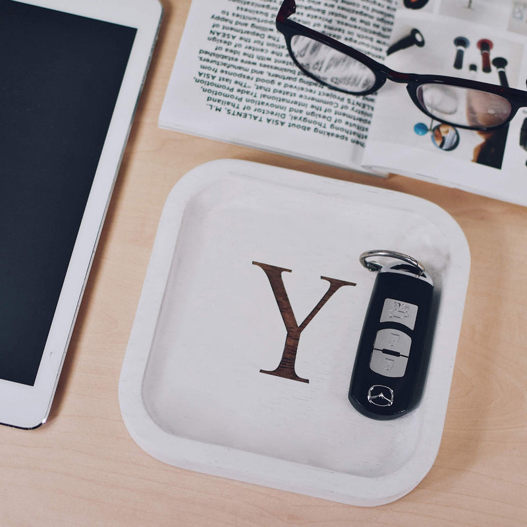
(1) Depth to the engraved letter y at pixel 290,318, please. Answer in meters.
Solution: 0.359 meters
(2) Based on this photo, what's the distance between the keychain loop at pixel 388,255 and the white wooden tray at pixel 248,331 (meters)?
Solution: 0.077 meters
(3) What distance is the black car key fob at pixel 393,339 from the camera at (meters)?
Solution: 0.340 meters
